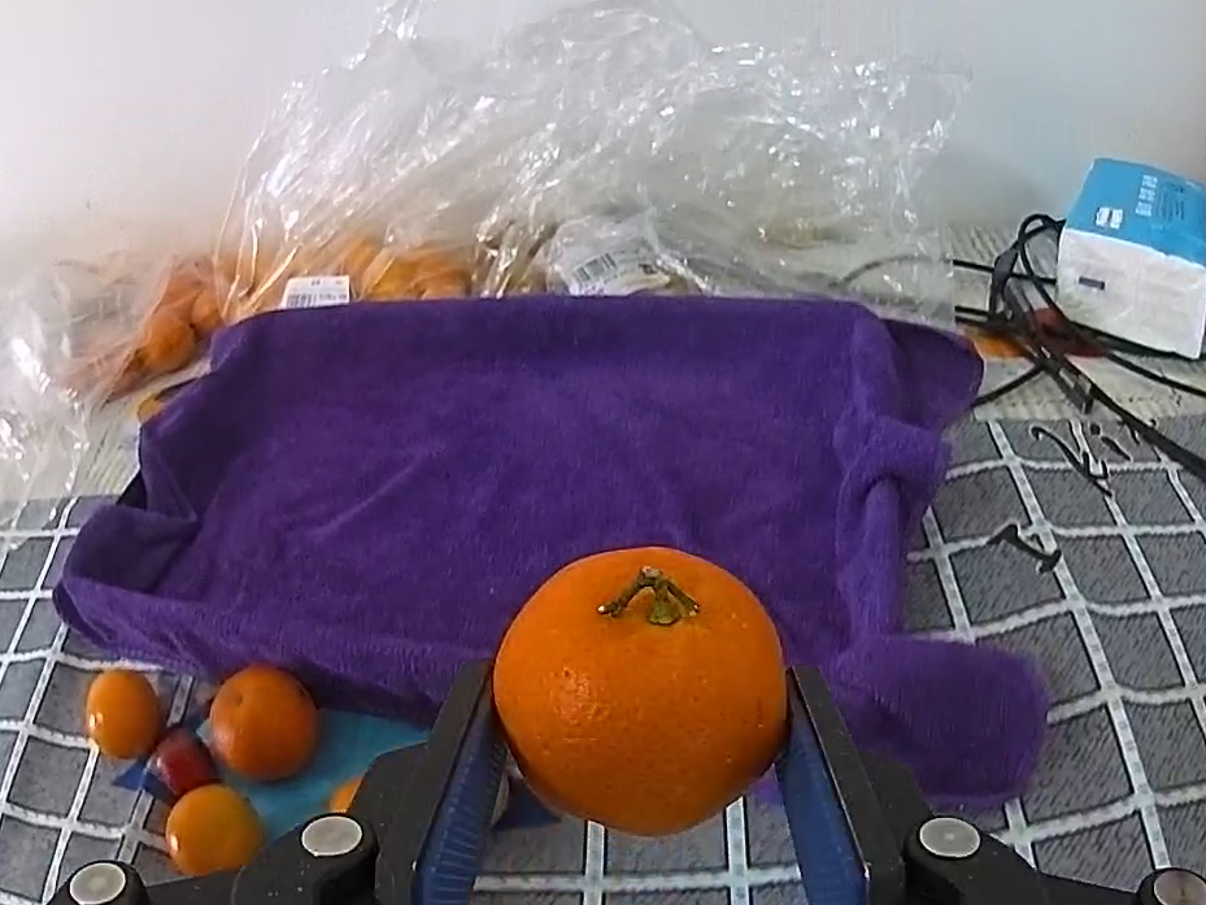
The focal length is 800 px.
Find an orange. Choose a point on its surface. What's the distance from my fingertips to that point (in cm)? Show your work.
Where the fingertips would meet: at (646, 703), depth: about 12.9 cm
Orange: at (641, 708), depth: about 9.3 cm
Forward = object depth - fingertip depth = 9.3 - 12.9 = -3.6 cm
Right of the fingertips: about -0.1 cm
Down from the fingertips: about -0.9 cm
Straight-line distance = sqrt(forward^2 + right^2 + down^2) = sqrt((-3.6)^2 + (-0.1)^2 + (-0.9)^2) = 3.7 cm
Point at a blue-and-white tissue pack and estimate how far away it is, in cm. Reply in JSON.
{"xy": [1132, 244], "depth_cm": 34.0}
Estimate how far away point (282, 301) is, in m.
0.44
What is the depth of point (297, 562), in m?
0.31
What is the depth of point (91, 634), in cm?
29.1
